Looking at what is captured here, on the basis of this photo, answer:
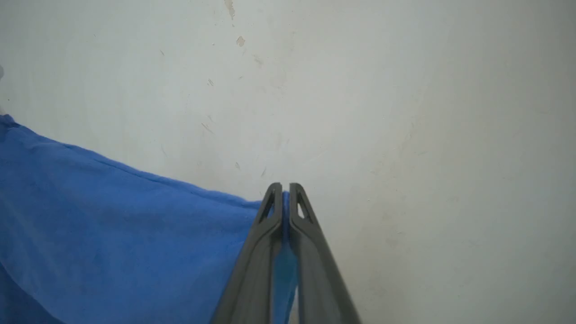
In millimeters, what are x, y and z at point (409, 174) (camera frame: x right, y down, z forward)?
(219, 22, 400)

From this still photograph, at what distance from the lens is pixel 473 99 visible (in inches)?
12.90

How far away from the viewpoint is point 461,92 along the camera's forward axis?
33.0cm

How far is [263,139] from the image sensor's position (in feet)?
1.498

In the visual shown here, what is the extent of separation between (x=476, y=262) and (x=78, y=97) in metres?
0.996

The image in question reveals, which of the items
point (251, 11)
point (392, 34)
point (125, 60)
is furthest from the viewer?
point (125, 60)

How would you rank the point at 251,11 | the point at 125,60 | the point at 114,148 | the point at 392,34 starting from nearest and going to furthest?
the point at 392,34 < the point at 251,11 < the point at 125,60 < the point at 114,148

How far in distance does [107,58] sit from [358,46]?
1.818 ft

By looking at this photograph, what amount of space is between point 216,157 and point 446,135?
0.448 metres

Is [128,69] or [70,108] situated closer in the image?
[128,69]

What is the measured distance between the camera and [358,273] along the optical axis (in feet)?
1.649

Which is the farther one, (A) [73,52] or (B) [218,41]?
(A) [73,52]

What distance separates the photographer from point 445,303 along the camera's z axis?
46.8 centimetres

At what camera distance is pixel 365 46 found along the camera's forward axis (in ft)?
1.155

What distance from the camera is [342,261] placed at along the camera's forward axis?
50.4 cm

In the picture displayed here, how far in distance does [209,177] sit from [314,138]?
0.270 metres

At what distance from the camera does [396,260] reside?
0.465 m

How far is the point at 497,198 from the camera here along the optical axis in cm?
36.9

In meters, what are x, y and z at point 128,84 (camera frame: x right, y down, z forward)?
(-0.368, -0.179, 0.501)

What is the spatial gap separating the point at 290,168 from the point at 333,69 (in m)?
0.203

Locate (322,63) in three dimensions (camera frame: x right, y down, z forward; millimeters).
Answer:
(59, -170, 379)

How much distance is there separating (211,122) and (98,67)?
0.323m
